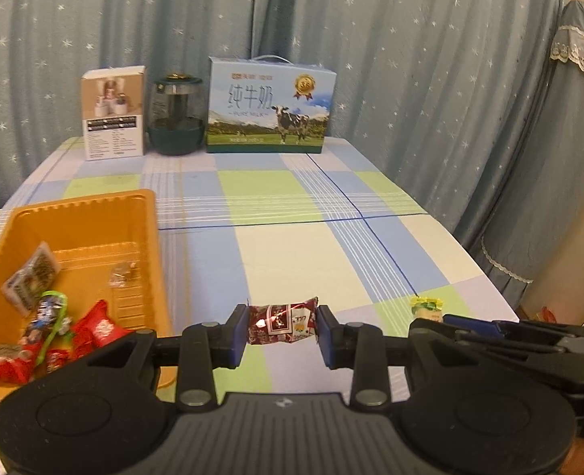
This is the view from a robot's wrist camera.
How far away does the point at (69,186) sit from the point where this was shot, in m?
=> Approximately 0.441 meters
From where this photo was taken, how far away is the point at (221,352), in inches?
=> Approximately 3.7 inches
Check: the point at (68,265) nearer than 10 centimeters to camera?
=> No
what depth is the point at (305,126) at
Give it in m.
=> Approximately 0.659 meters
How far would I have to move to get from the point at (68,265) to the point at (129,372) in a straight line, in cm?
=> Approximately 34.7 centimeters
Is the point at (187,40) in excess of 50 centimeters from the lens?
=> Yes
